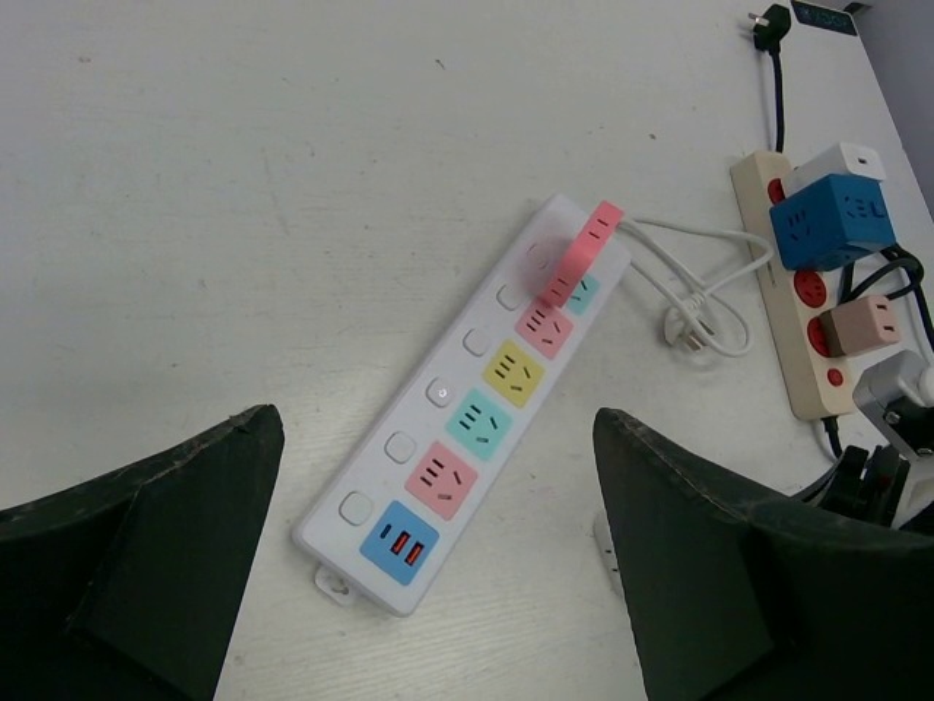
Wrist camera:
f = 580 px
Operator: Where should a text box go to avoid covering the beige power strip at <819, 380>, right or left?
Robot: left
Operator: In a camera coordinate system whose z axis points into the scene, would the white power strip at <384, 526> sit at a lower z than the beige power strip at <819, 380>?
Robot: yes
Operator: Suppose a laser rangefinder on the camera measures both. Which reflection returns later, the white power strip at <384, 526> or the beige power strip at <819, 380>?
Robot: the beige power strip
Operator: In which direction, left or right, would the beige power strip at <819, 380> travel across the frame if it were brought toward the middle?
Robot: left
